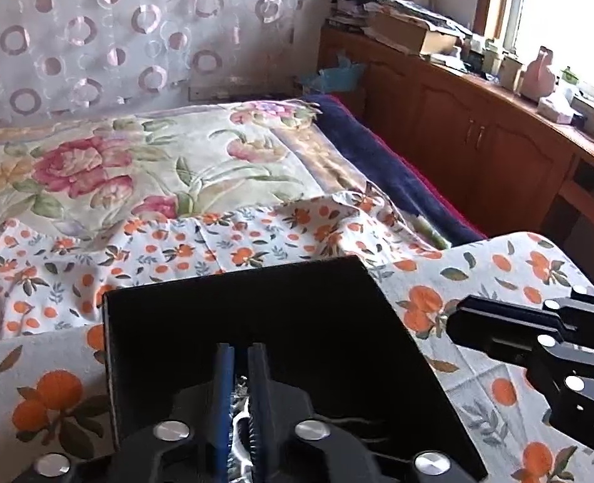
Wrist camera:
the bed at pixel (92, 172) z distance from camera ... 821 millimetres
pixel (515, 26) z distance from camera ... 1466 millimetres
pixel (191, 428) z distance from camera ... 75 millimetres
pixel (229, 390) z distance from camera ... 94 millimetres
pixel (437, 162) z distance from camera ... 1527 millimetres
